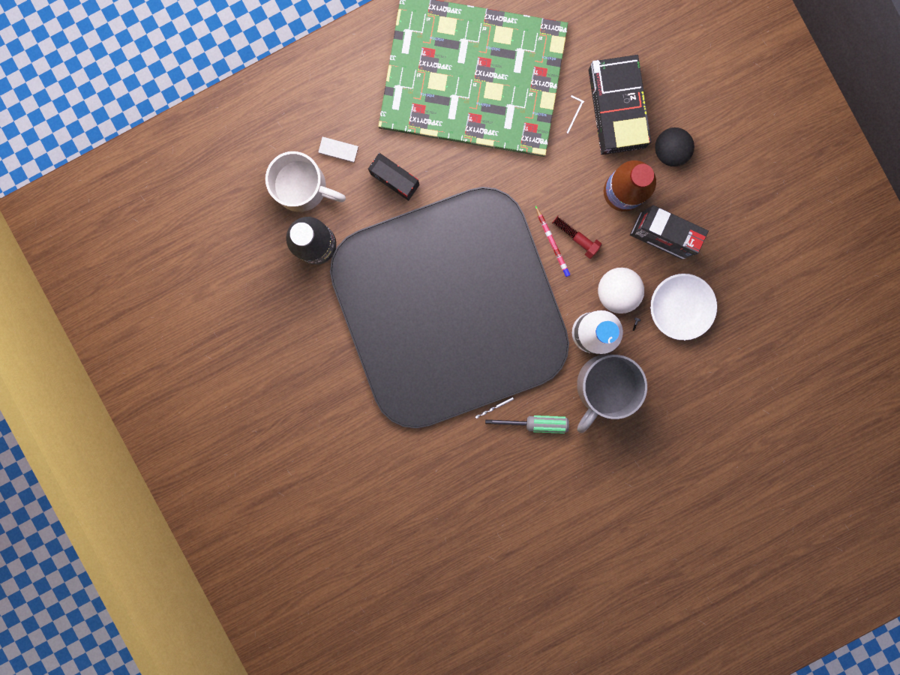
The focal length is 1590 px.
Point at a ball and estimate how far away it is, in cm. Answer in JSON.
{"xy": [621, 290], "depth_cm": 227.8}
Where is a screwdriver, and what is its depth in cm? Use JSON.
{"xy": [538, 424], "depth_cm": 232.2}
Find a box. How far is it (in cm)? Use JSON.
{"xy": [619, 104], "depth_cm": 227.0}
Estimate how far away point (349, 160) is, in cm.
232.8
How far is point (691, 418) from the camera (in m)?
2.345
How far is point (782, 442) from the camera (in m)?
2.345
